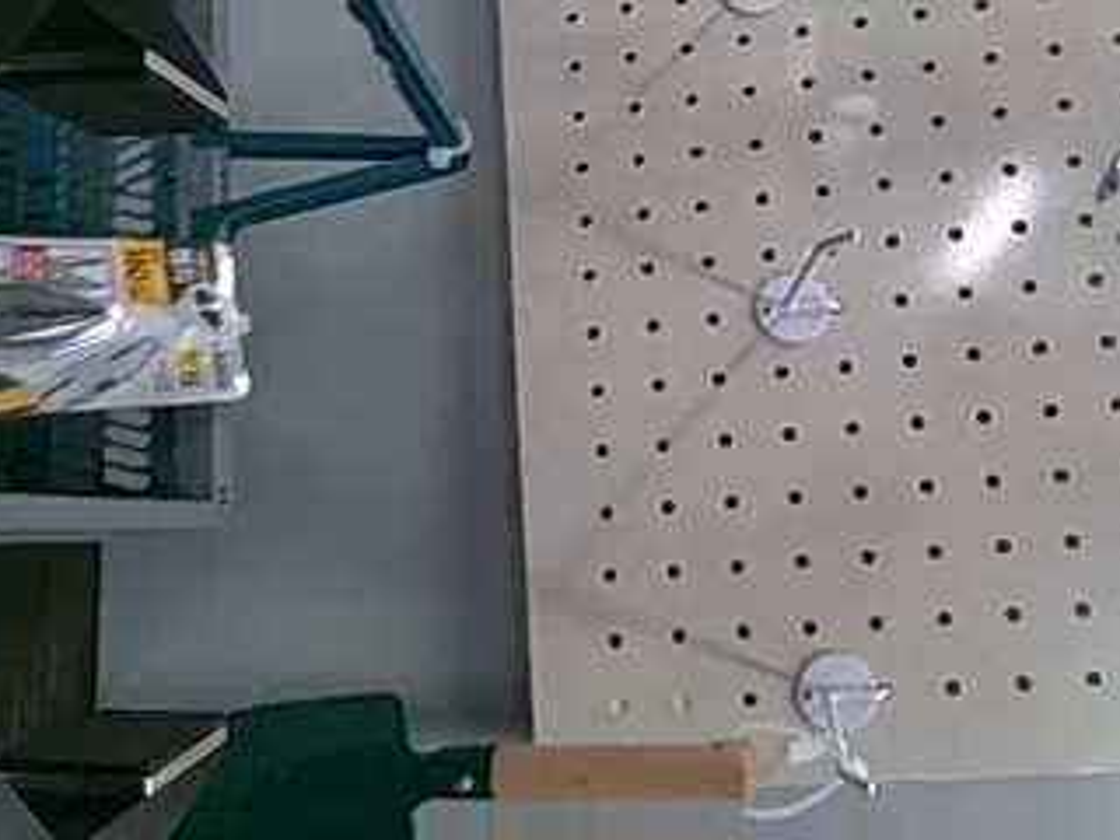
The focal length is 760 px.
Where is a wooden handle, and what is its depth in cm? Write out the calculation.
Location: (579, 775)
Endpoints: (491, 771), (754, 771)
Apparent span = 754 − 491 = 263 px
Real span ≈ 8.8 cm
Depth = focal length × real span / apparent span = 760 × 8.8 / 263 = 25.4 cm
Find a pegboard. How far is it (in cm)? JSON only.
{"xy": [995, 495], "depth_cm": 33.2}
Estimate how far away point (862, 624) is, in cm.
33.1
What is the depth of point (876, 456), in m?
0.341
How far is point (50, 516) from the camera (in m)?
0.222
